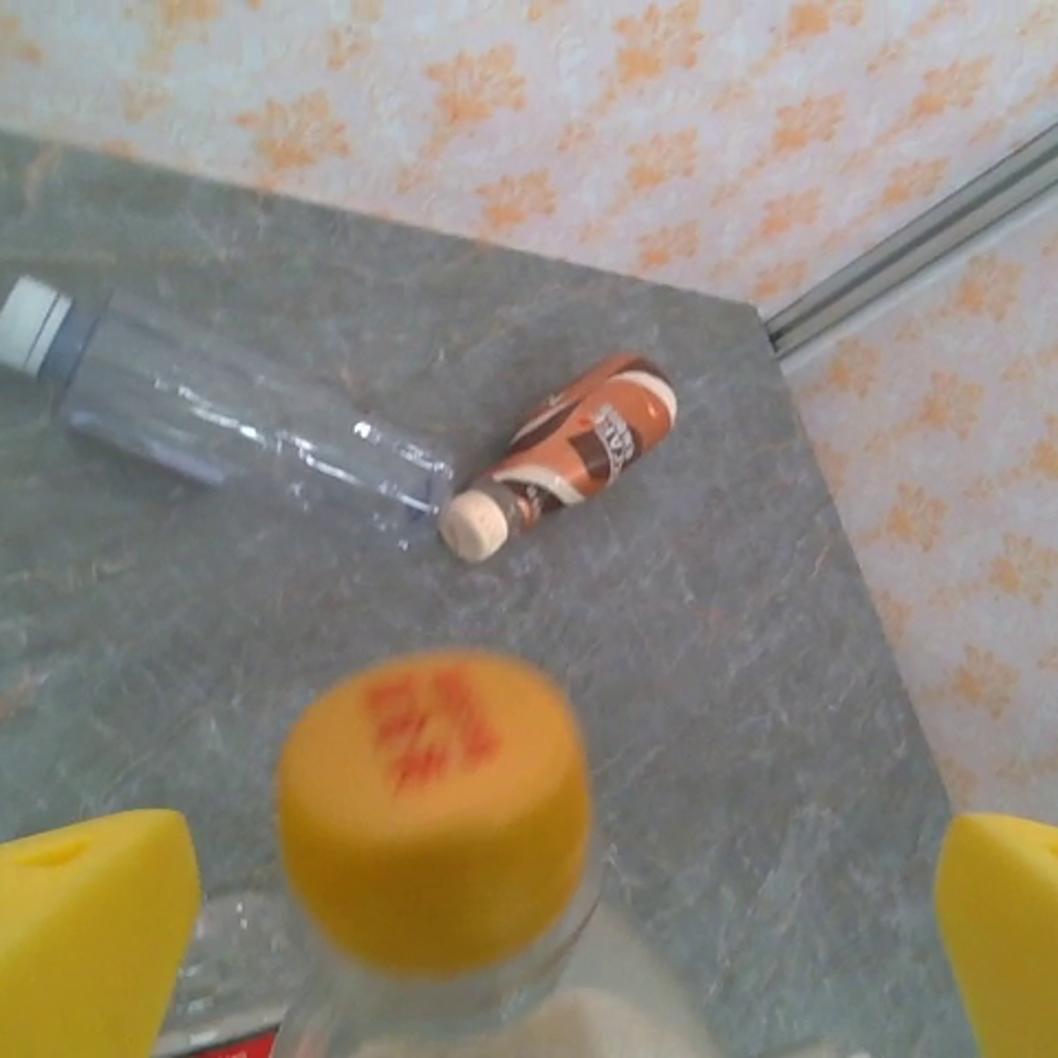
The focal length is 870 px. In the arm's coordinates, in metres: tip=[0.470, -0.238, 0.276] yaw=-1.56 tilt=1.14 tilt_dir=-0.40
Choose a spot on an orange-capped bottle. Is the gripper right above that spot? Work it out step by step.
Orange-capped bottle: at (437, 805)
Going straight down, the gripper lands at: (22, 969)
Gap right in the picture: about -0.023 m, after correcting for the viewing angle (in raw pixels, the point is right of the landing spot)
Gap up in the picture: about -0.001 m
Picture right, in the arm's axes = (cos(yaw), sin(yaw)) = (cos(-1.56), sin(-1.56)) = (0.011, -1.000)
Picture up, in the arm's axes = (-sin(yaw), cos(yaw)) = (1.000, 0.011)
Move = gap right * picture right + gap up * picture up = -0.023 * (0.011, -1.000) + (-0.001) * (1.000, 0.011) = (-0.001, 0.023) m
Target = tip + move = (0.470, -0.238) + (-0.001, 0.023) = (0.469, -0.215) m
Distance to move = sqrt((-0.001)^2 + 0.023^2) = 0.023 m
Lined up (within 0.02 m)? 0.023 >= 0.02, so no
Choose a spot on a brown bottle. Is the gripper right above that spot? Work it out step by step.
Brown bottle: at (576, 452)
Going straight down, the gripper lands at: (22, 969)
Gap right in the picture: about 0.180 m
Gap up in the picture: about 0.245 m
Picture right, in the arm's axes = (cos(yaw), sin(yaw)) = (cos(-1.56), sin(-1.56)) = (0.011, -1.000)
Picture up, in the arm's axes = (-sin(yaw), cos(yaw)) = (1.000, 0.011)
Move = gap right * picture right + gap up * picture up = 0.180 * (0.011, -1.000) + 0.245 * (1.000, 0.011) = (0.247, -0.177) m
Target = tip + move = (0.470, -0.238) + (0.247, -0.177) = (0.717, -0.415) m
Distance to move = sqrt(0.247^2 + (-0.177)^2) = 0.304 m
Lined up (within 0.02 m)? 0.304 >= 0.02, so no
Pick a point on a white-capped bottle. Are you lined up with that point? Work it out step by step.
White-capped bottle: at (223, 406)
Going straight down, the gripper lands at: (22, 969)
Gap right in the picture: about 0.006 m
Gap up in the picture: about 0.191 m
Picture right, in the arm's axes = (cos(yaw), sin(yaw)) = (cos(-1.56), sin(-1.56)) = (0.011, -1.000)
Picture up, in the arm's axes = (-sin(yaw), cos(yaw)) = (1.000, 0.011)
Move = gap right * picture right + gap up * picture up = 0.006 * (0.011, -1.000) + 0.191 * (1.000, 0.011) = (0.191, -0.004) m
Target = tip + move = (0.470, -0.238) + (0.191, -0.004) = (0.661, -0.242) m
Distance to move = sqrt(0.191^2 + (-0.004)^2) = 0.191 m
Lined up (within 0.02 m)? 0.191 >= 0.02, so no
